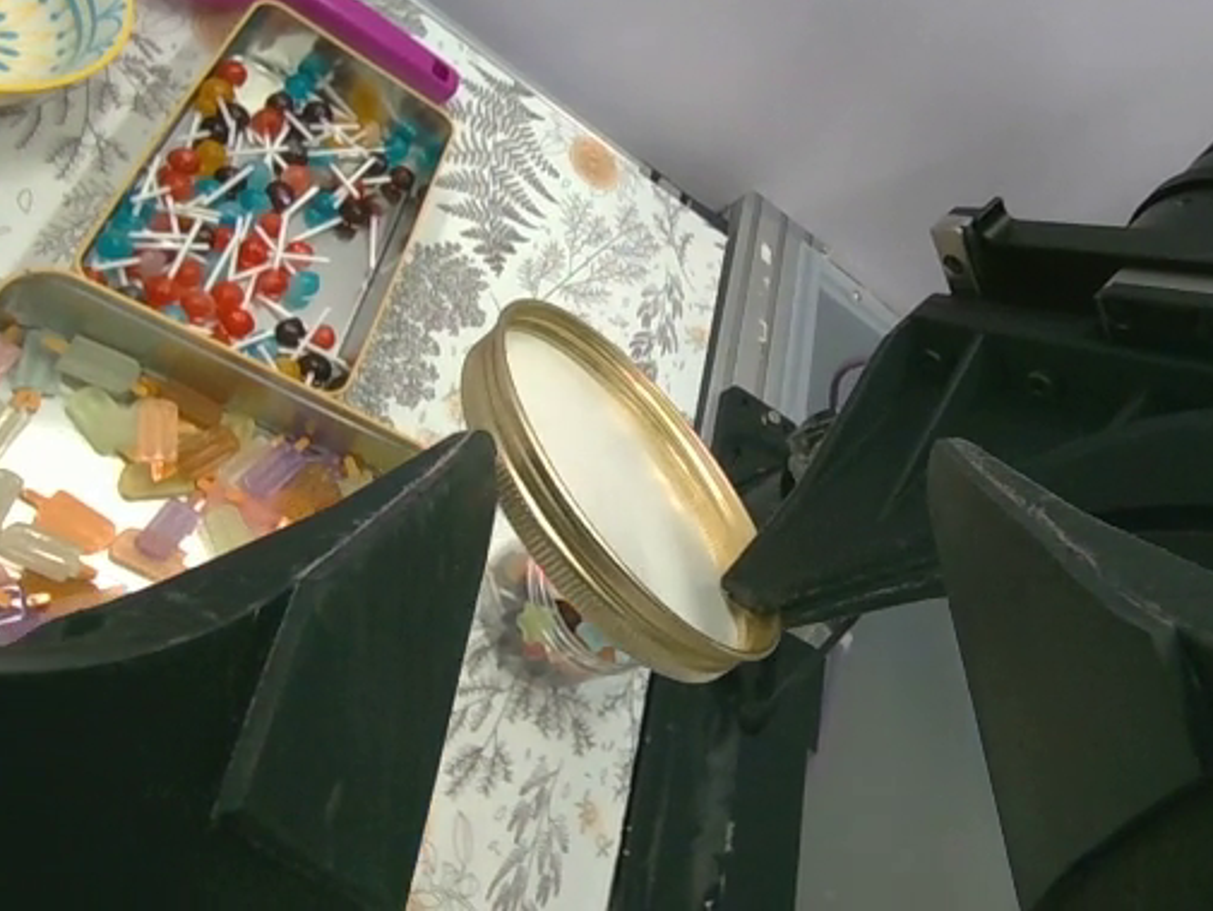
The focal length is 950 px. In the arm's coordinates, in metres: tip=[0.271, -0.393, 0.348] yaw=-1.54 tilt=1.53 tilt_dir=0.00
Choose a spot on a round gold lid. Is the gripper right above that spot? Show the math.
Round gold lid: at (618, 501)
Spot straight below the gripper: (594, 522)
Offset right in the picture: about 0.008 m
Offset up in the picture: about 0.010 m
Picture right, in the arm's axes = (cos(yaw), sin(yaw)) = (cos(-1.54), sin(-1.54)) = (0.031, -1.000)
Picture up, in the arm's axes = (-sin(yaw), cos(yaw)) = (1.000, 0.031)
Move = offset right * picture right + offset up * picture up = 0.008 * (0.031, -1.000) + 0.010 * (1.000, 0.031) = (0.010, -0.008) m
Goal = tip + move = (0.271, -0.393) + (0.010, -0.008) = (0.281, -0.401) m
Distance to move = sqrt(0.010^2 + (-0.008)^2) = 0.013 m
Lined up (within 0.02 m)? 0.013 < 0.02, so yes
